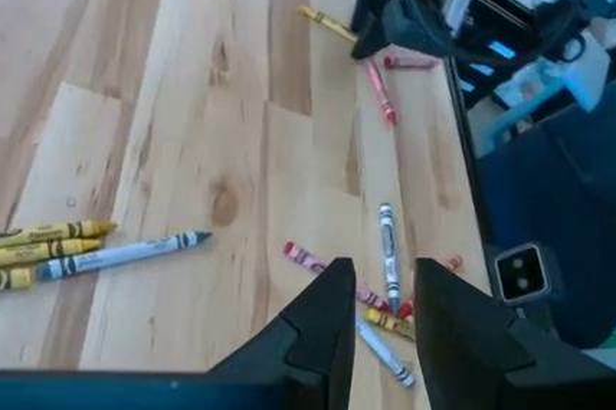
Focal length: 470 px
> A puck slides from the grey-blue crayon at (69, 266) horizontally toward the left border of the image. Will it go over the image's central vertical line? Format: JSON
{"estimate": "no"}
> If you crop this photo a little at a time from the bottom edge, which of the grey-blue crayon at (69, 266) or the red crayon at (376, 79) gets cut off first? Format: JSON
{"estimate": "the grey-blue crayon"}
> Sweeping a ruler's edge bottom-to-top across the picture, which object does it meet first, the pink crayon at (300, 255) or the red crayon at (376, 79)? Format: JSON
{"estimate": "the pink crayon"}
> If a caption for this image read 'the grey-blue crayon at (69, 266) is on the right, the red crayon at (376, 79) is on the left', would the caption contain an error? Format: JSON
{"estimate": "yes"}
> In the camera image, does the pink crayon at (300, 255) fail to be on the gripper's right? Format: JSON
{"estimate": "yes"}
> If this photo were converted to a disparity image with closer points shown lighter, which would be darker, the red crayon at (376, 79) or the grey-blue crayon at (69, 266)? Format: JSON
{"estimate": "the red crayon"}
